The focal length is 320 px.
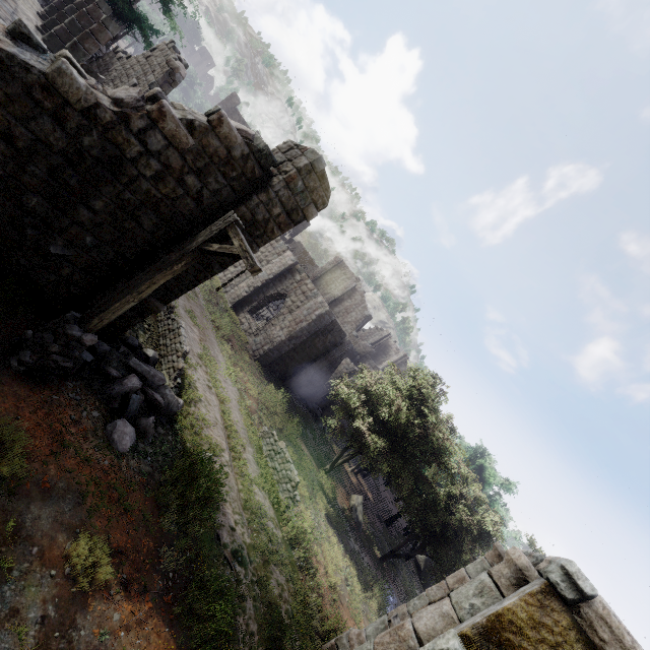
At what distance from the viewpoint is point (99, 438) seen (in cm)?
656

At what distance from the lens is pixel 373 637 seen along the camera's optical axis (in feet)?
28.8

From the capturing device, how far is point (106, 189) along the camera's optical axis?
6277mm

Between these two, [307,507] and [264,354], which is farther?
[264,354]

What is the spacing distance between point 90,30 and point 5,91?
9425 mm

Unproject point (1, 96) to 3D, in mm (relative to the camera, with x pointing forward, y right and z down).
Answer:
(4812, -4790, -3376)

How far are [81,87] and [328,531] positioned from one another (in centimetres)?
1667

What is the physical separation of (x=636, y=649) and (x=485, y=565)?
21.4 feet

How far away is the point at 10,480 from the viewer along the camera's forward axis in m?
4.61

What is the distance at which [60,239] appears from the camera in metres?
6.55

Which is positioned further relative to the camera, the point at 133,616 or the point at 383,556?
the point at 383,556

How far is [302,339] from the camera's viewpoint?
21391 millimetres

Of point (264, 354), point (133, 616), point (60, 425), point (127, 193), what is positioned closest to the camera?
point (133, 616)

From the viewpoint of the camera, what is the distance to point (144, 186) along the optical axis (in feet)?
21.5

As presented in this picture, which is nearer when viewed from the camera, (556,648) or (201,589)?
(556,648)

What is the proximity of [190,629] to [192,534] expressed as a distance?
162 centimetres

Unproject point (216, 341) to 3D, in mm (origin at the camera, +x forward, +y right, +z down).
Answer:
(16453, -5476, 848)

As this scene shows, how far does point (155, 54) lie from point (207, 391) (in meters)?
17.2

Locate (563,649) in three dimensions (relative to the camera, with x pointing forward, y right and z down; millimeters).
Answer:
(3455, 2532, 3450)

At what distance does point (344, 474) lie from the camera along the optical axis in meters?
27.5

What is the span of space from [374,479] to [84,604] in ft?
144

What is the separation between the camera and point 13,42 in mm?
4727

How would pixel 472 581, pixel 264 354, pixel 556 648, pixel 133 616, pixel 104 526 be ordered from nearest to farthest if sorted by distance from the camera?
pixel 556 648 → pixel 472 581 → pixel 133 616 → pixel 104 526 → pixel 264 354
